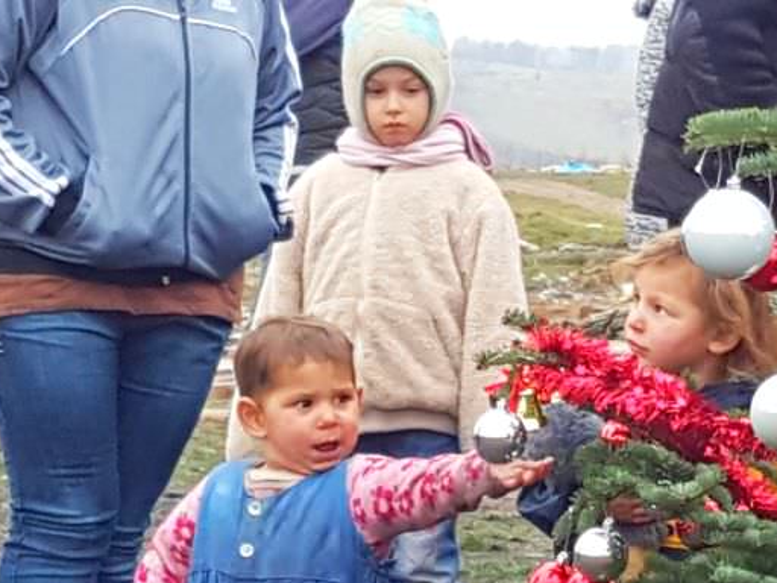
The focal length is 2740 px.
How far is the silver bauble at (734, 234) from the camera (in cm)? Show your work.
Endpoints: (695, 266), (761, 199)
Real span ~ 12.7 cm
Span in pixels = sqrt((761 - 695)**2 + (266 - 199)**2) = 94 px
Distance = focal length * real span / span in pixels = 2740 * 12.7 / 94 = 370.2 cm
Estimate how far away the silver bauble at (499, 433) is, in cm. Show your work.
Endpoints: (499, 403), (499, 463)
Real span ~ 9.2 cm
Span in pixels = 463 - 403 = 60 px
Distance = focal length * real span / span in pixels = 2740 * 9.2 / 60 = 420.1 cm
